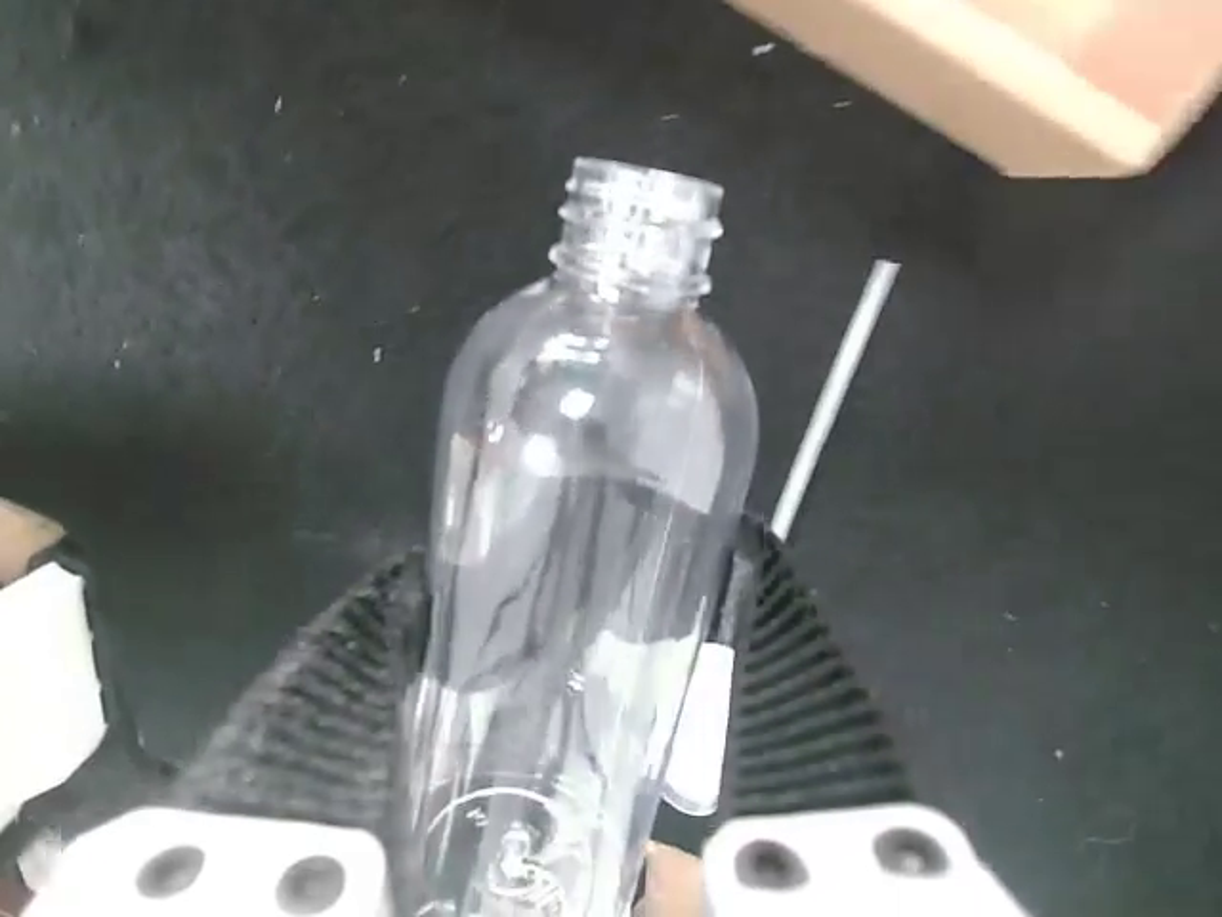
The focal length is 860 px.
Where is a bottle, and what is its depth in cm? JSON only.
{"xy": [596, 440], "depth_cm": 10.7}
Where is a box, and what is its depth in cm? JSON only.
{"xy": [1051, 86], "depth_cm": 13.9}
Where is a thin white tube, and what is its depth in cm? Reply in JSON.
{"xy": [884, 272], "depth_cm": 19.5}
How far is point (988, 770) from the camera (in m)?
0.229
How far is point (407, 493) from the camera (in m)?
0.218
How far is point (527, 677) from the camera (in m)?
0.116
